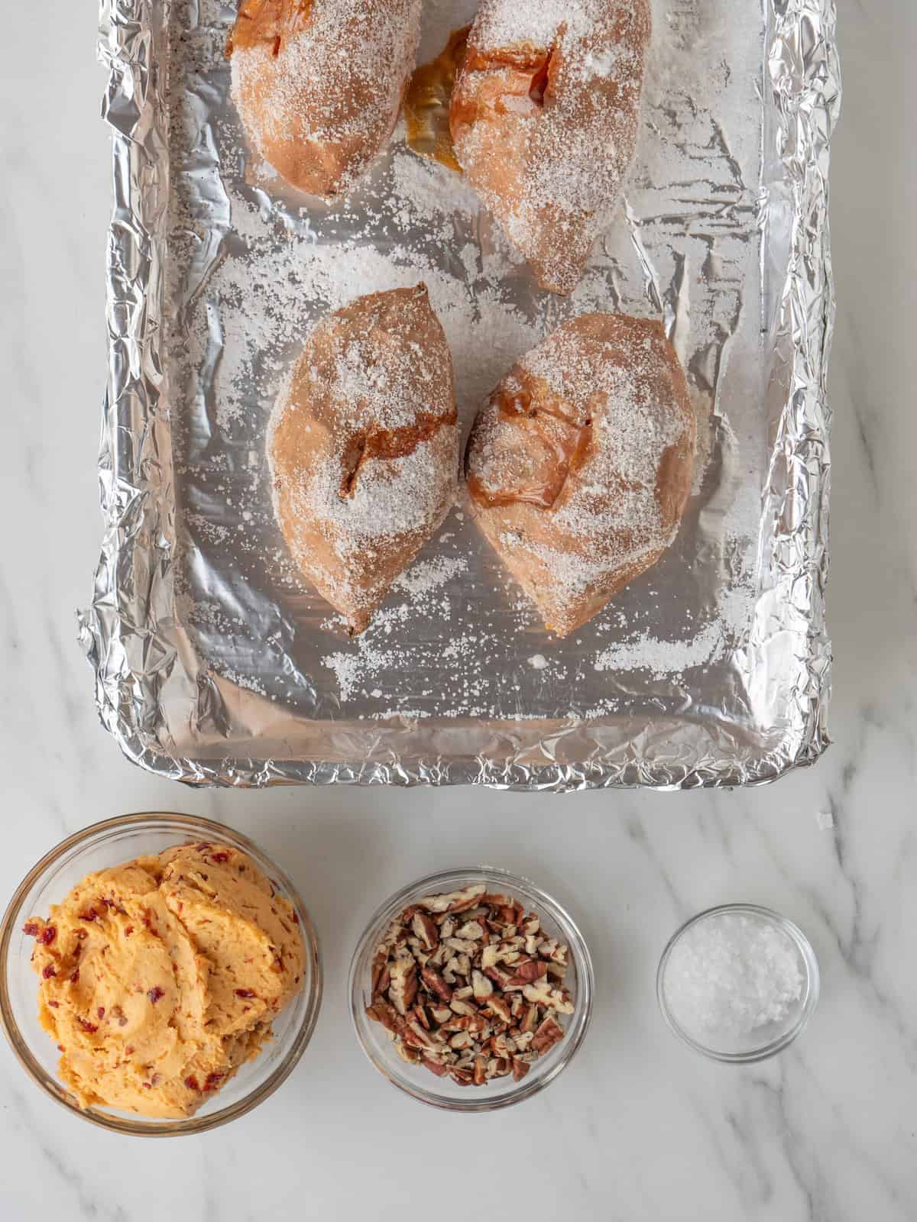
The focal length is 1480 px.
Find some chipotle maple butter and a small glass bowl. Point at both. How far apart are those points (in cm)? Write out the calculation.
Chipotle maple butter: at (165, 977), depth ≈ 51.1 cm
Small glass bowl: at (494, 1087), depth ≈ 55.8 cm
Gap across the image ≈ 12.6 cm
Depth gap = 55.8 - 51.1 = 4.7 cm
Straight-line distance = sqrt(gap across the image^2 + depth gap^2) = sqrt(12.6^2 + 4.7^2) = 13.4 cm
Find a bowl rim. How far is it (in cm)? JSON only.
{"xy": [578, 1017], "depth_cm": 55.6}
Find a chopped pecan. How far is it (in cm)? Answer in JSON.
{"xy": [468, 985], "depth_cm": 55.0}
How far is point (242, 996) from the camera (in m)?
0.52
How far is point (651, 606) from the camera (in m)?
0.55
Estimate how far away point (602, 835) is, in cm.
57.2
